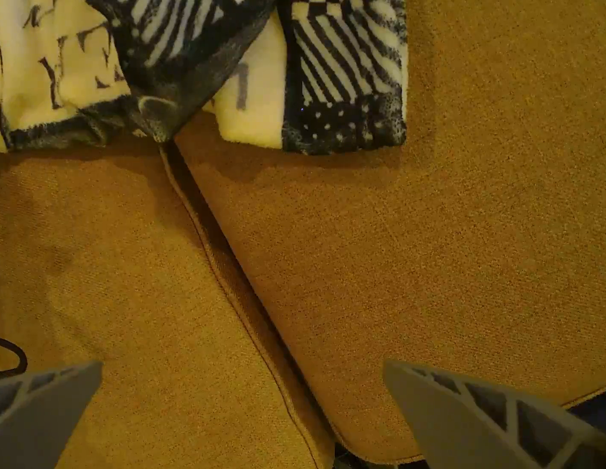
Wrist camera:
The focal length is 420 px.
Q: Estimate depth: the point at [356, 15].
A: around 224 mm
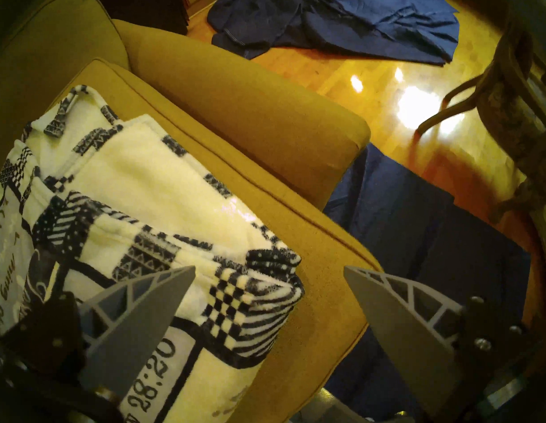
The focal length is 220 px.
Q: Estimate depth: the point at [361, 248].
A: around 278 mm
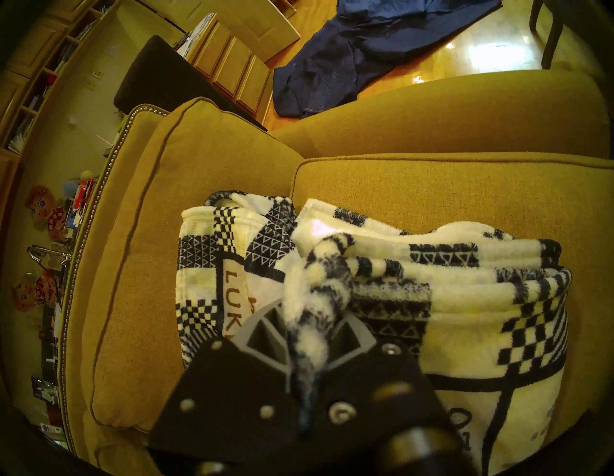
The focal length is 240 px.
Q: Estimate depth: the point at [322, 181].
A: around 362 mm
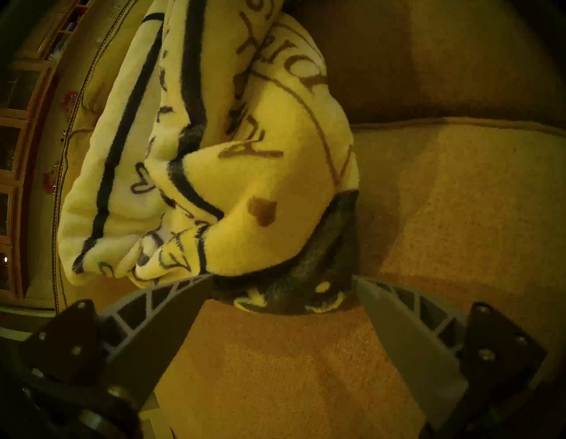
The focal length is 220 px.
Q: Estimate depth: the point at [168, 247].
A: around 142 mm
